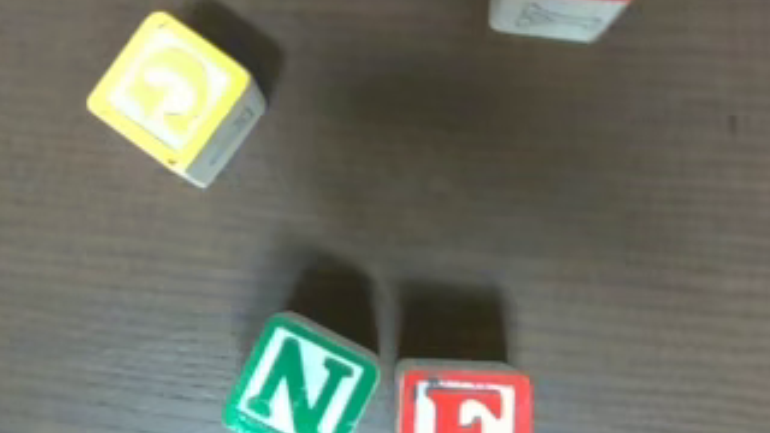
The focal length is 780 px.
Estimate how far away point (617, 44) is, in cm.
21.3
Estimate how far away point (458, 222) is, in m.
0.213
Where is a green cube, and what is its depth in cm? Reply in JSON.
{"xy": [299, 400], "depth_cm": 18.3}
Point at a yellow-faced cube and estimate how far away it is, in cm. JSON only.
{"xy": [176, 97], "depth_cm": 18.9}
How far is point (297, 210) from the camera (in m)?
0.216
